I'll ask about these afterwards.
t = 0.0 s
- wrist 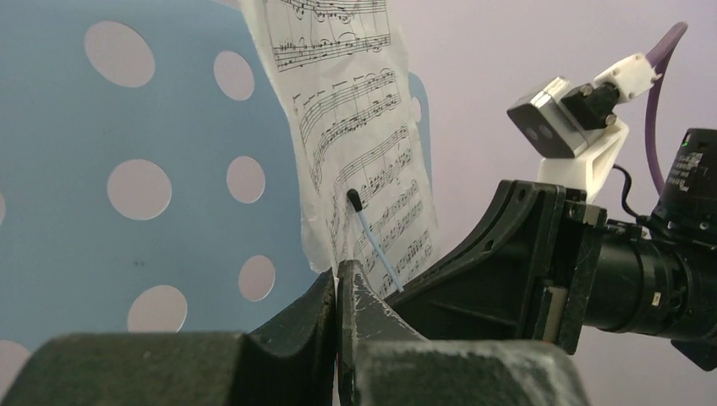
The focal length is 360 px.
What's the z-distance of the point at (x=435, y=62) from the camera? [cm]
56.6 cm

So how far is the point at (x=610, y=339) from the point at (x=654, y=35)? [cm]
40.2 cm

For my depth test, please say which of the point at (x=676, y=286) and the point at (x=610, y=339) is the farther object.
The point at (x=610, y=339)

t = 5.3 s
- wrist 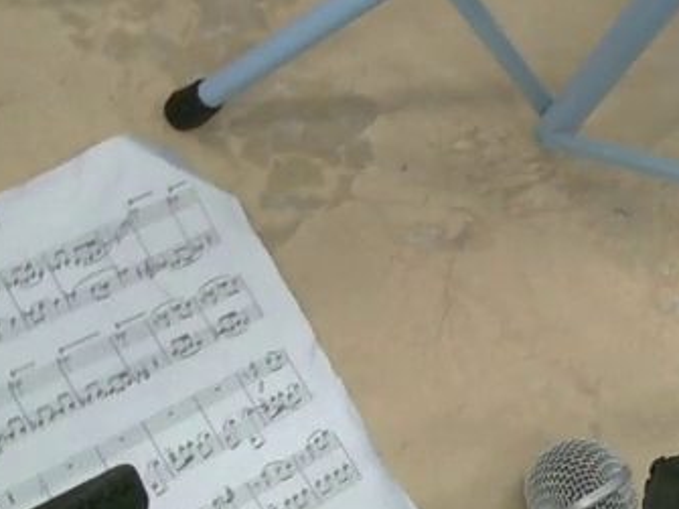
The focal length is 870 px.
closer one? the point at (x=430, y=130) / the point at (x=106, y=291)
The point at (x=106, y=291)

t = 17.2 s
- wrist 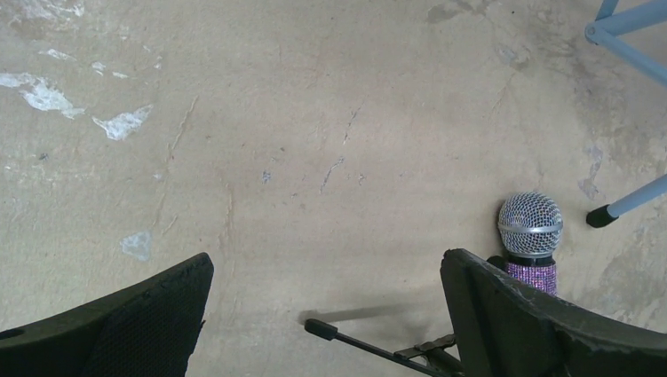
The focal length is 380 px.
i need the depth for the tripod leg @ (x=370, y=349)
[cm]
28.0 cm

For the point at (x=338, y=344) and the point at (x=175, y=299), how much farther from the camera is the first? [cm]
16.4 cm

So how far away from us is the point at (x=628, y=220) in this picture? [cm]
41.9 cm

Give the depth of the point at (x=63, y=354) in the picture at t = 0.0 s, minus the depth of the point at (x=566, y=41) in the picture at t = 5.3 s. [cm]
-49.9 cm

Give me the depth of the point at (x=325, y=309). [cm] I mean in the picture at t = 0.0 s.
9.3 cm

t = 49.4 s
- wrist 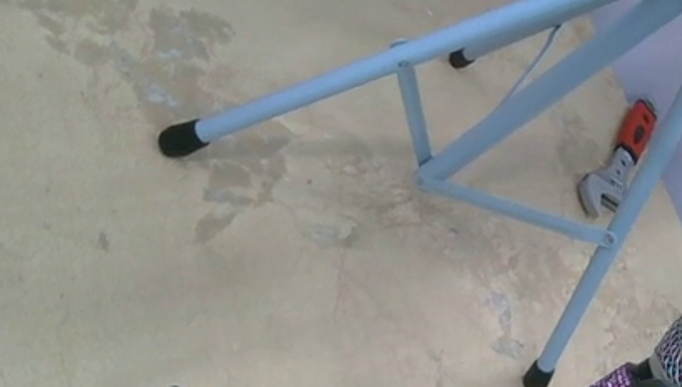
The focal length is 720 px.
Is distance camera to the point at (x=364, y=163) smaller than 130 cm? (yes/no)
Yes

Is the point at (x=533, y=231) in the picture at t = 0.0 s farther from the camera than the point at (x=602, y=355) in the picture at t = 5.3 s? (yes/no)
No

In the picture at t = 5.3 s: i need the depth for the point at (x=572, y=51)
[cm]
52.9 cm

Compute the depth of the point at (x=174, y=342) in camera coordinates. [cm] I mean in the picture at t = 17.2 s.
11.4 cm

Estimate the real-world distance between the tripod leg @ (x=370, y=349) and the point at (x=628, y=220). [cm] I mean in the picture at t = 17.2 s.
35.2 cm

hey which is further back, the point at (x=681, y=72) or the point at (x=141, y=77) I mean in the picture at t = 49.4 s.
The point at (x=681, y=72)

